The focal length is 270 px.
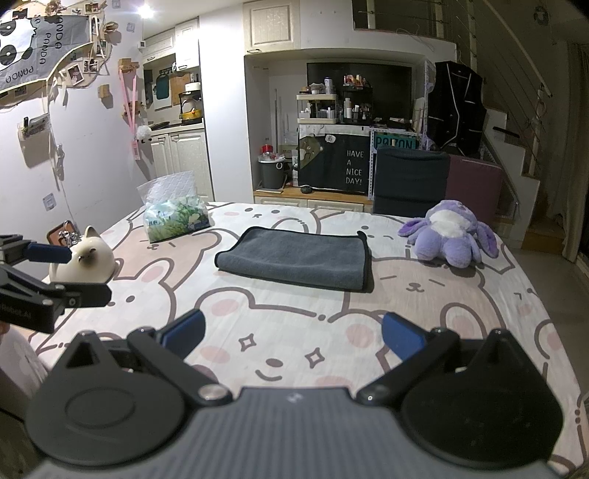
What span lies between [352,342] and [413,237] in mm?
342

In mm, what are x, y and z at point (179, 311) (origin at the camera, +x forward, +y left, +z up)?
(446, 202, -108)

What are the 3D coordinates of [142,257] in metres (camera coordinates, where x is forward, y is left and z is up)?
(0.607, 0.377, -0.016)

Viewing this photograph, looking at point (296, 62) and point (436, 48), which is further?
point (296, 62)

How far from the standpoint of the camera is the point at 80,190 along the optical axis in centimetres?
87.3

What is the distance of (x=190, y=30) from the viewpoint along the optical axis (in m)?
1.769

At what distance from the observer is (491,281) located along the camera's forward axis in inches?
18.76

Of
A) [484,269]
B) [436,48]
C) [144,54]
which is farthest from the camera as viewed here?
[144,54]

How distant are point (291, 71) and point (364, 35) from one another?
2.925 ft

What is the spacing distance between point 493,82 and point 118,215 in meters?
2.670

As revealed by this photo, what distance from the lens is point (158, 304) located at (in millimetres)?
462

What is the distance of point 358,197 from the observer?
2.275 metres

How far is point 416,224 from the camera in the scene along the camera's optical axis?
2.097 ft

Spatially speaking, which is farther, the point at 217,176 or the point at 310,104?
the point at 217,176

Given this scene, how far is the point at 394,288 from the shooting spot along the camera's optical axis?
0.486 metres

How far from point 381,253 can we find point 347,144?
1770 millimetres

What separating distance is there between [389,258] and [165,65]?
10.839 ft

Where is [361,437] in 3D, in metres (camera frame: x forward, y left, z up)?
(0.042, -0.013, -0.036)

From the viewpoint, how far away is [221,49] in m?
1.813

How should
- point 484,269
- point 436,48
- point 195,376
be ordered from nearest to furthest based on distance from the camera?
point 195,376 → point 484,269 → point 436,48

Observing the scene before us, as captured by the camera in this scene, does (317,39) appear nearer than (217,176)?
Yes

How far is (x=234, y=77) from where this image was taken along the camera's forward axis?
1.936 m

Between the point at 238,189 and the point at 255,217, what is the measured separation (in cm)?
184.2
